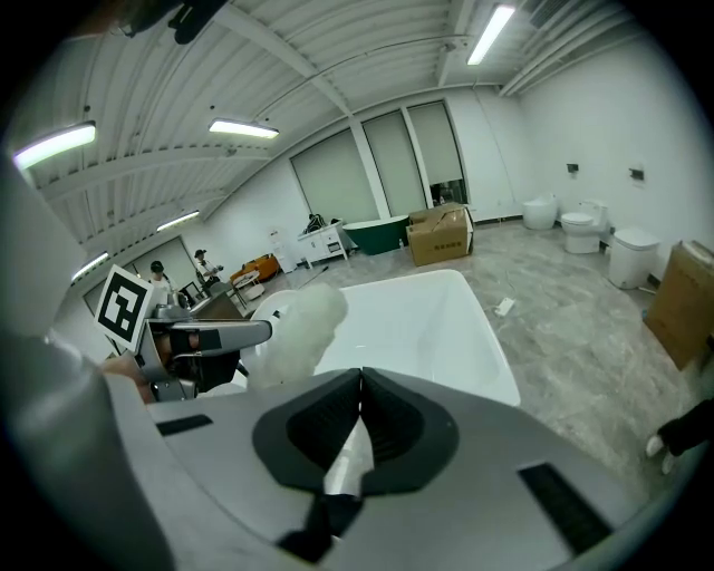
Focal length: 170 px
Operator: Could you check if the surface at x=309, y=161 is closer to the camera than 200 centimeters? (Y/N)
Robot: N
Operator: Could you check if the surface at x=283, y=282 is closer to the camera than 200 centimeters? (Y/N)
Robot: N
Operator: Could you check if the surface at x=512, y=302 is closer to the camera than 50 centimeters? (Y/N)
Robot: N
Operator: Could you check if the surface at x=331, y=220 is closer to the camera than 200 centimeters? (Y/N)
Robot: N
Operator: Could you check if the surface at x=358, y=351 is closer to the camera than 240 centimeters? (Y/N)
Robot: Y
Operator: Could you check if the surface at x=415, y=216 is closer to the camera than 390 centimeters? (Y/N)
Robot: Y
